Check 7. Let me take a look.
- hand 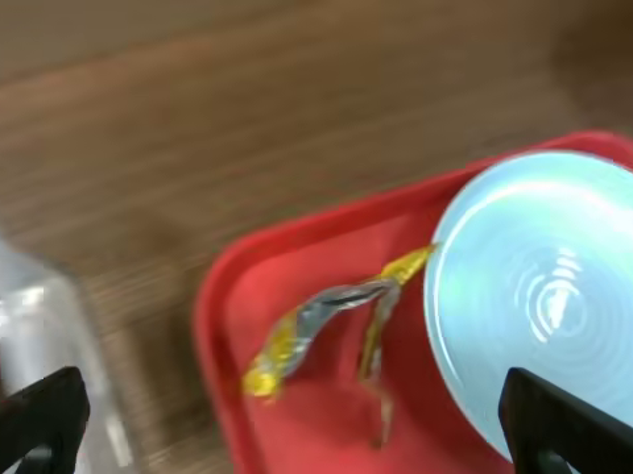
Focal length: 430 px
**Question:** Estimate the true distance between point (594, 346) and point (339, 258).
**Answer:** 6.2 inches

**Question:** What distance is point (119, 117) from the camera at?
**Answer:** 10.2 inches

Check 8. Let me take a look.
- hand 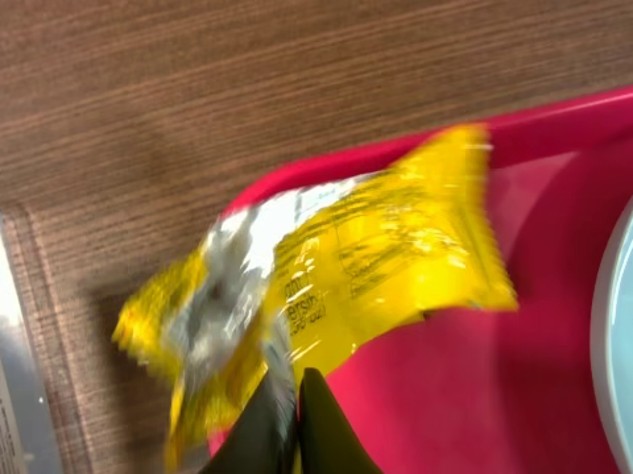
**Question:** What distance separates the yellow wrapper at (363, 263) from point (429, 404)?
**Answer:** 2.4 inches

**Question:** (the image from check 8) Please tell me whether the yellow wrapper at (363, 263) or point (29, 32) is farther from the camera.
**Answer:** Point (29, 32)

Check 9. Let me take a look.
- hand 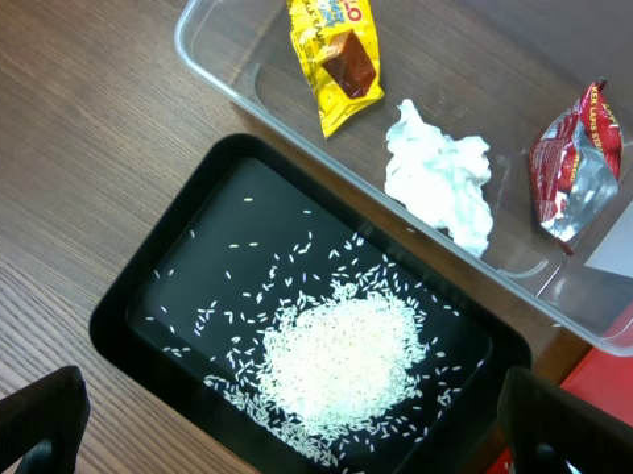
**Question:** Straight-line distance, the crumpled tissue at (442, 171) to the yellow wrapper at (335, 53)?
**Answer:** 4.2 inches

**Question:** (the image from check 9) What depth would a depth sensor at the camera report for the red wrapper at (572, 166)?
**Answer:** 11.3 inches

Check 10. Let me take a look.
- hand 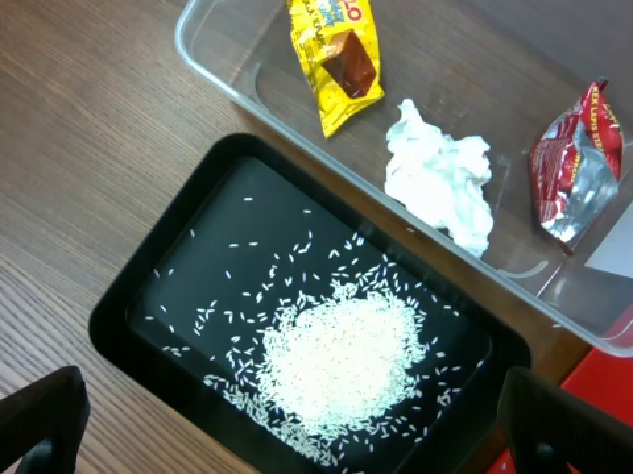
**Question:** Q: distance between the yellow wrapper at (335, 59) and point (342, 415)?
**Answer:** 10.4 inches

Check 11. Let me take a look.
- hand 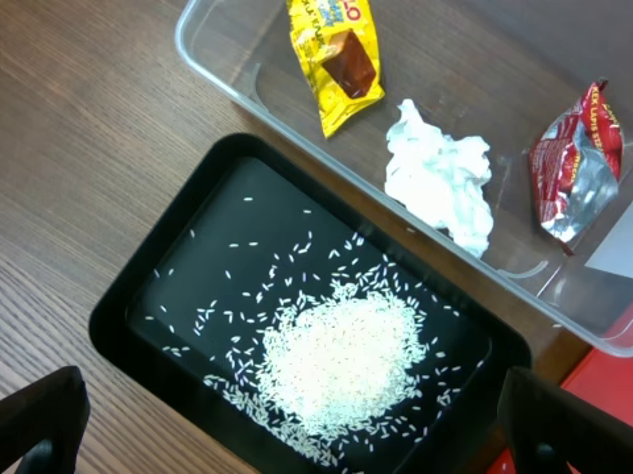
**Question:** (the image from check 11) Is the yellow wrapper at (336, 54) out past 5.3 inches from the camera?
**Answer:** Yes

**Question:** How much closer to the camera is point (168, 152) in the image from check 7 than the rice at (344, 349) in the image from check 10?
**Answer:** 3.0 inches

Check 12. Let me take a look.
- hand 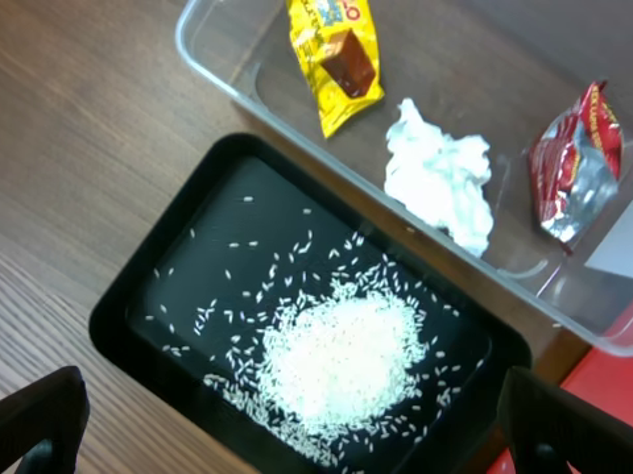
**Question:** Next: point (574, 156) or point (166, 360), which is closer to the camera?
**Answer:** Point (574, 156)

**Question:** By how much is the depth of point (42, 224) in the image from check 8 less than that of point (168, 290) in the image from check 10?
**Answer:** 7.0 inches

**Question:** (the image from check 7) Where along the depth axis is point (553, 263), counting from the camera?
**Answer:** 10.4 inches

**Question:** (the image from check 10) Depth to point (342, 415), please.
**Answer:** 13.2 inches

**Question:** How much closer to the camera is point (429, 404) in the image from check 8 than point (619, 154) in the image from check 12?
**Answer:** 5.5 inches

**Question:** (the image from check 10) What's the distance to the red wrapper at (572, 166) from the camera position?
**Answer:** 11.3 inches

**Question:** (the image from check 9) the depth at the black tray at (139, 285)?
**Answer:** 12.8 inches

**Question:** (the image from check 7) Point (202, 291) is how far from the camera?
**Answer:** 9.1 inches

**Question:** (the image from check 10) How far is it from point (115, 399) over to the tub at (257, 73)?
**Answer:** 11.1 inches

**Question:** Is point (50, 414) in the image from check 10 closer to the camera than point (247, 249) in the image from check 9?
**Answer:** Yes

